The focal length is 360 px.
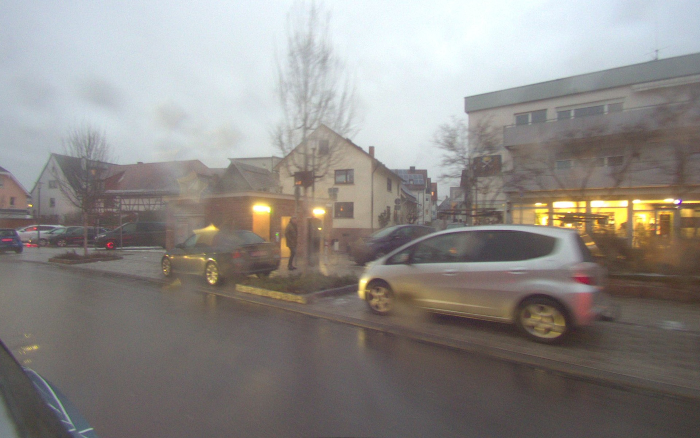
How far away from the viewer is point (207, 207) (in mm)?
17091

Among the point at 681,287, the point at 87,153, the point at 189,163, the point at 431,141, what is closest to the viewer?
the point at 681,287

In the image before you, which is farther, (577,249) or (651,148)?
(651,148)

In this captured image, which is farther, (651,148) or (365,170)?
(365,170)

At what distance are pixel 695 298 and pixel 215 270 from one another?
10119 mm

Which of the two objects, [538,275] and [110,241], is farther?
[110,241]

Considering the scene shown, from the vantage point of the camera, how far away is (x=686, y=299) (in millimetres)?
6703

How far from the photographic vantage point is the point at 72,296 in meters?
8.22

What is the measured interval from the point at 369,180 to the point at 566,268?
2494 centimetres

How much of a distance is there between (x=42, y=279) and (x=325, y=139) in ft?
33.4

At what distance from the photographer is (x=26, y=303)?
7386 millimetres

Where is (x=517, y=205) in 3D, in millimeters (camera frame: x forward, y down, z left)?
(23843, -802, -11323)

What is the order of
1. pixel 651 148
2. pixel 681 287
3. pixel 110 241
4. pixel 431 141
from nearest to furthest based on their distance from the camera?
1. pixel 681 287
2. pixel 431 141
3. pixel 651 148
4. pixel 110 241

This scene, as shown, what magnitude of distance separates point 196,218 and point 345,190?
14.0 meters

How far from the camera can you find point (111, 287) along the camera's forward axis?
9.70m

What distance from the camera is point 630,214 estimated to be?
2471 cm

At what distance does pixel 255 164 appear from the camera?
52550mm

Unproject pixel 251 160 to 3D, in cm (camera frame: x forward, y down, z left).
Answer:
(5239, -807, 1349)

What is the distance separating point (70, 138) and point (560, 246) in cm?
1973

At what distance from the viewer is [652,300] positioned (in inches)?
271

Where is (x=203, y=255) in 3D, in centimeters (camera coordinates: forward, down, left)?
(969, 97, 375)

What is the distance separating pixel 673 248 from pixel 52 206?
257 ft

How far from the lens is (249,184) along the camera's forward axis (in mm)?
42718
